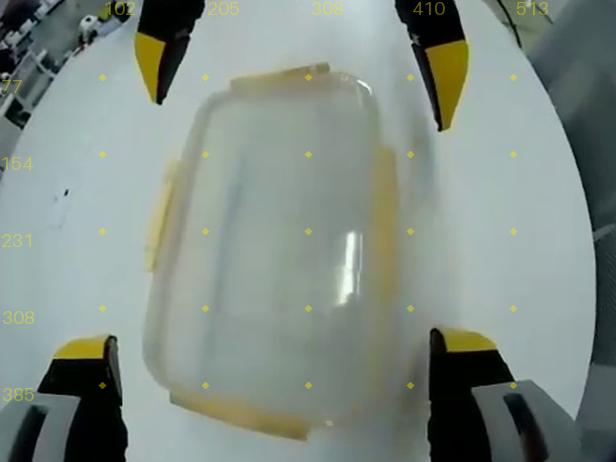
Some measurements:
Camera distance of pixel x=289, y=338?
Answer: 166 mm.
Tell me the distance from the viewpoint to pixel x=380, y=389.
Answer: 145 mm.
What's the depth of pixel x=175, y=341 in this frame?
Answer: 177 mm.
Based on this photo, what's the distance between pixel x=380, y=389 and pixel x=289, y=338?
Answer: 68 mm.
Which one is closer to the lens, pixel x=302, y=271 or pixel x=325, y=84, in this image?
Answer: Pixel x=302, y=271.
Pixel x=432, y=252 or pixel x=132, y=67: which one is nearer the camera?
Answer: Pixel x=432, y=252.
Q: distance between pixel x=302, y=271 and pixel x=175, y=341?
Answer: 110 mm.
